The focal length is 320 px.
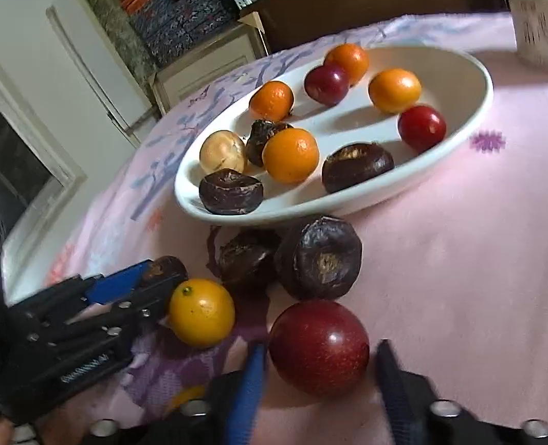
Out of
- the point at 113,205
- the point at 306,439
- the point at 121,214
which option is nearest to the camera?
the point at 306,439

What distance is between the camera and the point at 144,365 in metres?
0.18

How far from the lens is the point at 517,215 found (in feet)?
0.40

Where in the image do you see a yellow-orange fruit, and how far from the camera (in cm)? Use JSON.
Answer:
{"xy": [202, 312], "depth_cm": 15.0}

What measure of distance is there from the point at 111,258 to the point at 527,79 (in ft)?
1.47

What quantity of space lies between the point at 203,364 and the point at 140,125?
1.54 meters

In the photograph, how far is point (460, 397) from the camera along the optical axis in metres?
0.09

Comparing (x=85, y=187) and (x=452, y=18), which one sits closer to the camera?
(x=452, y=18)

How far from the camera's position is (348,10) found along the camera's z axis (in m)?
0.91

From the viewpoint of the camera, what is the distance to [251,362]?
0.10 metres

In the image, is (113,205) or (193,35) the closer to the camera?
(113,205)

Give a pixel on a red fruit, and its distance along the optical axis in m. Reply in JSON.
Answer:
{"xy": [317, 361], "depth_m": 0.101}

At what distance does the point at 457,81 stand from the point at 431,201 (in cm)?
12.0

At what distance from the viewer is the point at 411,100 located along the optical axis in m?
0.21

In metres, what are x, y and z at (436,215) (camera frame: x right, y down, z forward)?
(0.083, -0.006, 0.150)

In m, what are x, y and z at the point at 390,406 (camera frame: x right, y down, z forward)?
(0.034, 0.054, 0.078)

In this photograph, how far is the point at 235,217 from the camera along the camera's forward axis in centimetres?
16.5

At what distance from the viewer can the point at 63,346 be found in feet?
0.40

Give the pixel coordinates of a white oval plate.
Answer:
(474,99)

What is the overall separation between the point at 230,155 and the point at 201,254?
0.251 feet
